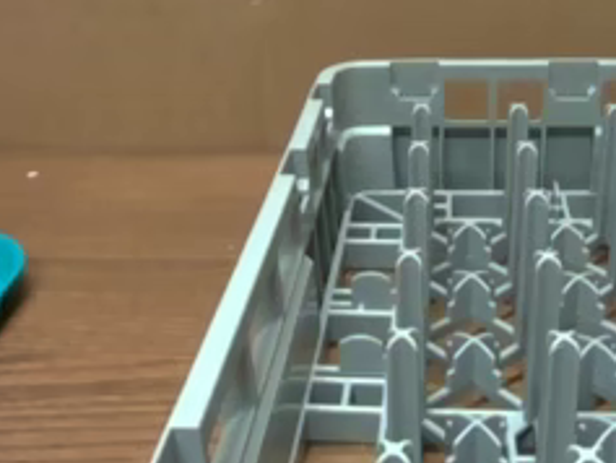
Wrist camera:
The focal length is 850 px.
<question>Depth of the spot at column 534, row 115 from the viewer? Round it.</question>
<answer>50 centimetres or so.</answer>
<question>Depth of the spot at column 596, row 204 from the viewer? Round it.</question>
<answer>48 centimetres or so.</answer>
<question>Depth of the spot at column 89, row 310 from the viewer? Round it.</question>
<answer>48 centimetres or so.</answer>
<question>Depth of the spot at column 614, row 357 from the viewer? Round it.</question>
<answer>38 centimetres or so.</answer>
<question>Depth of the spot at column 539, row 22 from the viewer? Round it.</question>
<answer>57 centimetres or so.</answer>
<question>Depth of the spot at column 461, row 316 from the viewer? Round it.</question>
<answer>42 centimetres or so.</answer>
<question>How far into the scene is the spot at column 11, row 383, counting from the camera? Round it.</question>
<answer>Looks like 43 centimetres.</answer>
